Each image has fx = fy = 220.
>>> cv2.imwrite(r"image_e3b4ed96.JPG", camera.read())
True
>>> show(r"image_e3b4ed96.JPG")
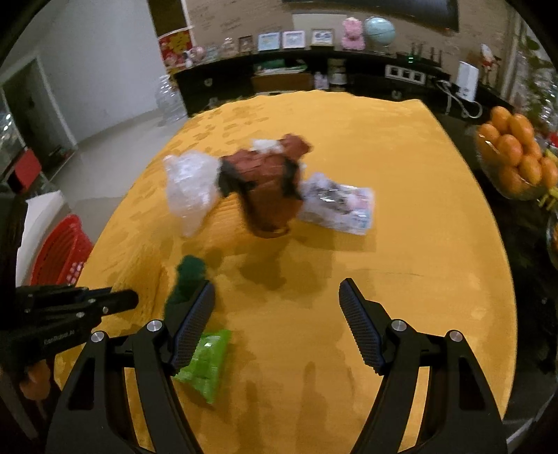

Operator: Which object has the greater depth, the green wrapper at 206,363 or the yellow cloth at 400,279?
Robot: The yellow cloth.
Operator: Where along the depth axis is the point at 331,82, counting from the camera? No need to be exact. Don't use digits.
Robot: One thousand one hundred twenty-two millimetres.
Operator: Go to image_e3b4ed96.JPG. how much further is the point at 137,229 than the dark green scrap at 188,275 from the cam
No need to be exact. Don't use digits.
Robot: Eighty-six millimetres.
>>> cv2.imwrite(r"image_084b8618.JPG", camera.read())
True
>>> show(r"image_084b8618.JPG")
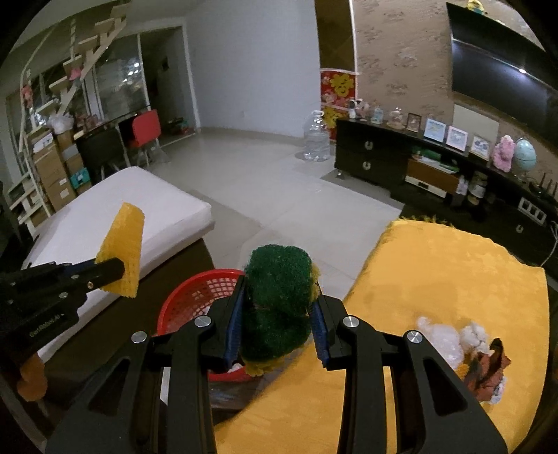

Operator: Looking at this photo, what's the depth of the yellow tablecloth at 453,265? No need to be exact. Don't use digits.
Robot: Three hundred forty-eight millimetres.
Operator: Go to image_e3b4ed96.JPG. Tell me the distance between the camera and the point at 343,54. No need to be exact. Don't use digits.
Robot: Eight hundred sixteen millimetres.
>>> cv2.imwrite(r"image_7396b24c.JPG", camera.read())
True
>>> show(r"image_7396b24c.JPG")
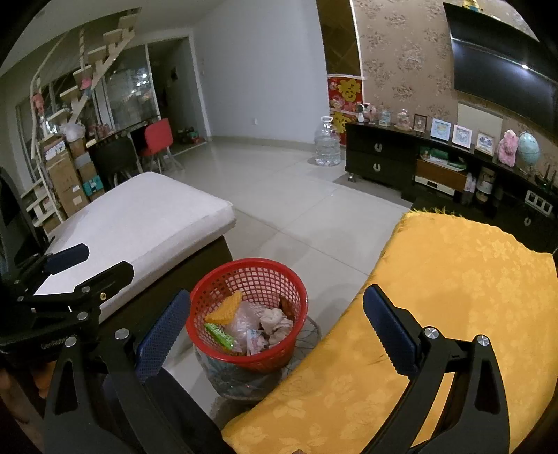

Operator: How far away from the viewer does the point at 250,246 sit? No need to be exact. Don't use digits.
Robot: One thousand eighty-eight millimetres.
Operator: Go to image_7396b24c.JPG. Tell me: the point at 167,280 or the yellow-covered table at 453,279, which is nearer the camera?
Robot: The yellow-covered table at 453,279.
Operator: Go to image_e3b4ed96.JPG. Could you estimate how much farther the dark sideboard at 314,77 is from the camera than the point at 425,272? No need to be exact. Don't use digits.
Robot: Nine hundred fifty-one millimetres.
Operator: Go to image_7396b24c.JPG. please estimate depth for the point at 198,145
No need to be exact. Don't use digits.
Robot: Three thousand four hundred fifty-six millimetres.
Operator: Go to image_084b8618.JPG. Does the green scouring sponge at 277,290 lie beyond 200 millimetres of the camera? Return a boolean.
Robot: False
